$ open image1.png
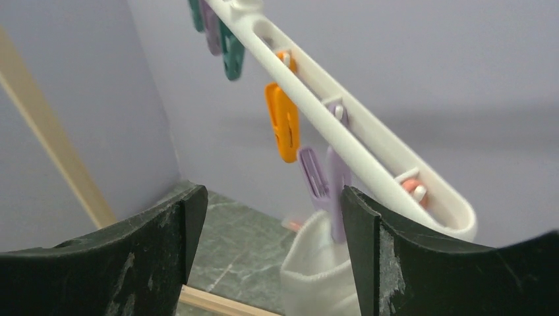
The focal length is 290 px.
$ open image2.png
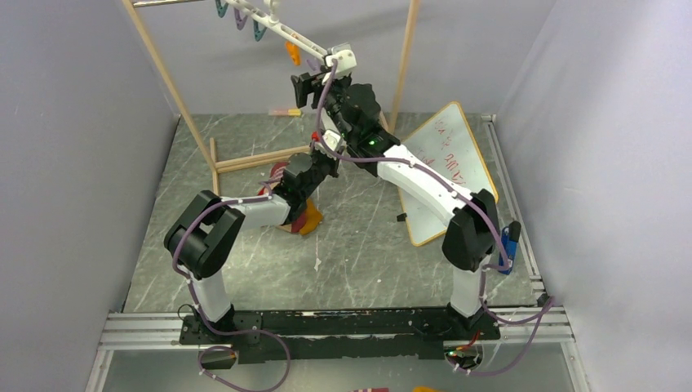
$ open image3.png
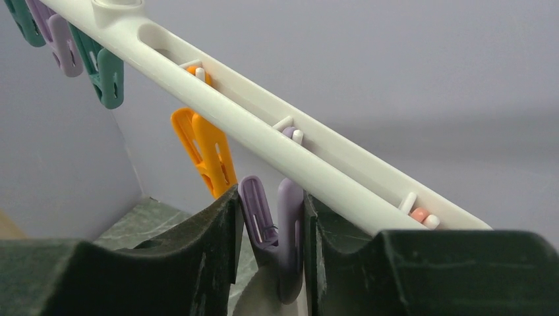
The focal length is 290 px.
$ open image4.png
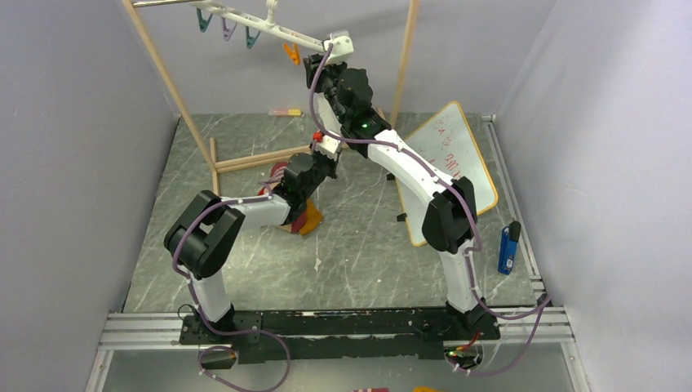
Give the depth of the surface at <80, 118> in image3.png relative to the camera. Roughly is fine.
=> 564 mm
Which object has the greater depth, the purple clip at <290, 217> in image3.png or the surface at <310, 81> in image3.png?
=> the surface at <310, 81> in image3.png
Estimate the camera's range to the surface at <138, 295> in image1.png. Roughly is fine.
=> 81 mm
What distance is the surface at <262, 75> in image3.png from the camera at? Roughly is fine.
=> 398 mm
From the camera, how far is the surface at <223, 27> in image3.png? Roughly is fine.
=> 390 mm
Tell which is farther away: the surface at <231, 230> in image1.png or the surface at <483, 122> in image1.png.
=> the surface at <231, 230> in image1.png
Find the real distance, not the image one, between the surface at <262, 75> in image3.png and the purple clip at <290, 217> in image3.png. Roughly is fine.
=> 315 mm
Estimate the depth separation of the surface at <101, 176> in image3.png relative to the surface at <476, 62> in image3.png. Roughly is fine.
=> 349 mm
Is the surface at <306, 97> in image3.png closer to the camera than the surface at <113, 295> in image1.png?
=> no
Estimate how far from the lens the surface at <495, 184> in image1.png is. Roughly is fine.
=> 381 mm
